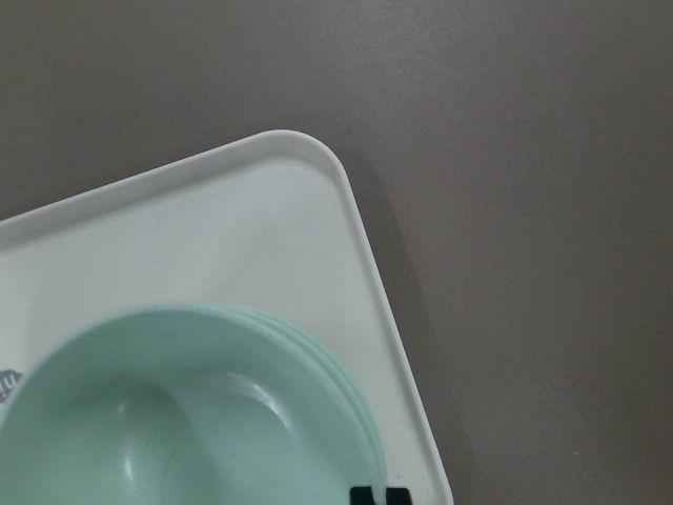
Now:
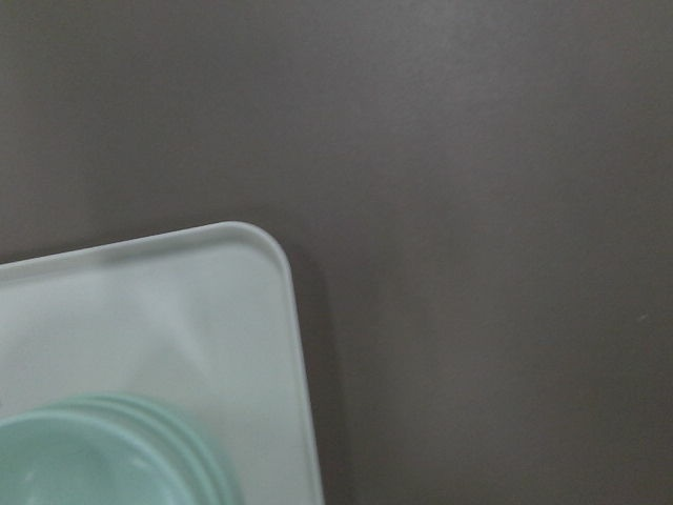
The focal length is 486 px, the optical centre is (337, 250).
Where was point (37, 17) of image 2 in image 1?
out of view
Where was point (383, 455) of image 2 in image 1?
[477, 366]
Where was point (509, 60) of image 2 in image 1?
out of view
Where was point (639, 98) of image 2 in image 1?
out of view
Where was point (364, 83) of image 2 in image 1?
out of view
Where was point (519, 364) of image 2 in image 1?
[611, 243]
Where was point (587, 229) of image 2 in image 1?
[657, 90]
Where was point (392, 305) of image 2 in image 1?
[461, 201]
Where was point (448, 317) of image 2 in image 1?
[525, 204]
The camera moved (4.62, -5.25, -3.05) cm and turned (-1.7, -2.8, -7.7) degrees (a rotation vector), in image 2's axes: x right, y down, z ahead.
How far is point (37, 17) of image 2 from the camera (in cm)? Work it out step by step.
Same point in image 1: out of view, so can't triangulate
Depth by eye ≈ 30.4 cm
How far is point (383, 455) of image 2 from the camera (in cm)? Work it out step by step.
Same point in image 1: (477, 366)
Lens distortion: small
With the camera's turn undone = (477, 366) rotated by (1.7, 2.8, 7.7) degrees = (486, 372)
Parallax in x = 486 − 383 = 103 px
Pixels from centre = 486 − 337 = 149 px
Depth = (focal length × move right − pixels from centre × move ahead) / parallax = (486 × 4.62 − 149 × (-3.05)) / 103 = (2245.32 − (-454.45)) / 103 = 2699.77 / 103 = 26.2 cm
